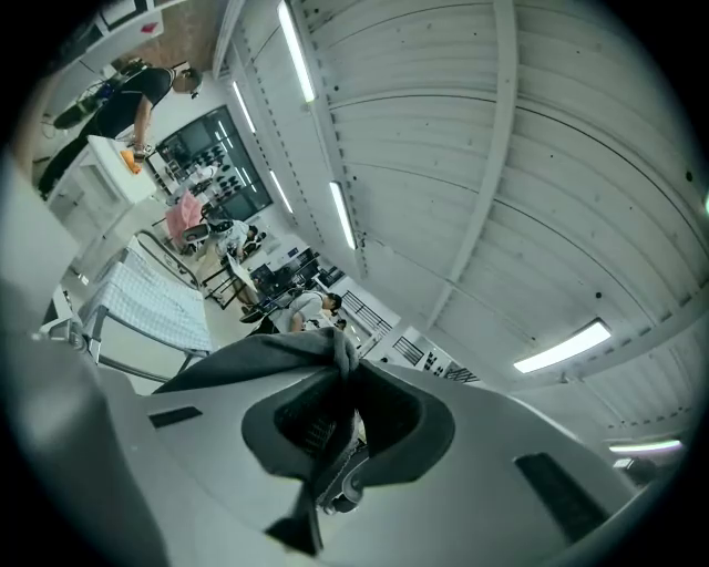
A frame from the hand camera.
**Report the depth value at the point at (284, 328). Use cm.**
179.7 cm

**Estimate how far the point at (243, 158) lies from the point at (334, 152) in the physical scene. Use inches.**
166.7 in

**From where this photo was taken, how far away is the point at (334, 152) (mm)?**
1907 mm

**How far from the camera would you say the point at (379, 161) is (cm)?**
168.1 cm

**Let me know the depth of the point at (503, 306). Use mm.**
1562 mm

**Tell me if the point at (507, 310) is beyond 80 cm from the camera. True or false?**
true

